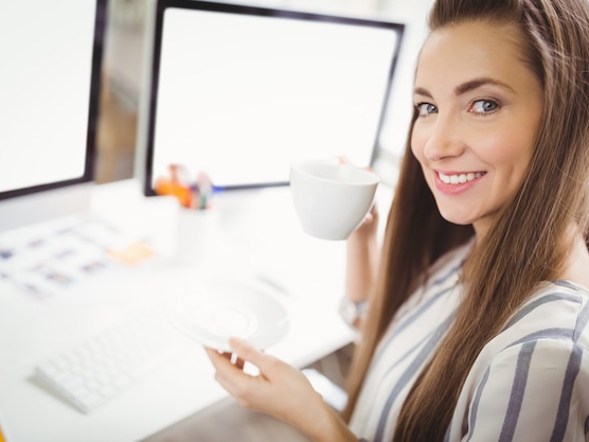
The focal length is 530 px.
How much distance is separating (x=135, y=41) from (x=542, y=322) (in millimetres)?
3107

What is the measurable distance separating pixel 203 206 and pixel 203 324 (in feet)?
1.07

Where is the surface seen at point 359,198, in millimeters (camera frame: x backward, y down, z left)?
(-661, -28, -82)

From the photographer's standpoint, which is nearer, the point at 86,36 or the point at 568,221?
the point at 568,221

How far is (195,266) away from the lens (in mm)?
974

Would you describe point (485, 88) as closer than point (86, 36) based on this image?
Yes

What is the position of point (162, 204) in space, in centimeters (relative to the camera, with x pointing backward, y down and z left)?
(-121, -4, 30)

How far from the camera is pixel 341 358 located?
1.49 metres

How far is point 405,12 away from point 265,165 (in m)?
0.85

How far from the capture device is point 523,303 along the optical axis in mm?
622

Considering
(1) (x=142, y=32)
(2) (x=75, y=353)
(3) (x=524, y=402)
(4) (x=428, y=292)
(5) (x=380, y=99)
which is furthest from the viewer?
(1) (x=142, y=32)

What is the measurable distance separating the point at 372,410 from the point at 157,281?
42 cm

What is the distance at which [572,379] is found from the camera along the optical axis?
528 mm

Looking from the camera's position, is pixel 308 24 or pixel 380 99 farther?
pixel 380 99

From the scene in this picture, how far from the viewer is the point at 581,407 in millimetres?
542

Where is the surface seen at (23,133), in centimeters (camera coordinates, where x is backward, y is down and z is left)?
(-74, -12, 38)

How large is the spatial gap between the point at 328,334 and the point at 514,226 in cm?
36

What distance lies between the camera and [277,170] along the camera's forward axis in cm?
105

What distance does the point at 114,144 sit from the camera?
3056mm

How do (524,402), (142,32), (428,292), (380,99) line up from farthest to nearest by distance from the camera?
(142,32) > (380,99) > (428,292) > (524,402)

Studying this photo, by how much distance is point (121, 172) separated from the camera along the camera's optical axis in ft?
9.41

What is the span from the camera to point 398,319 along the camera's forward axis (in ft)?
2.89

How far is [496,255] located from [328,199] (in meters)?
0.22
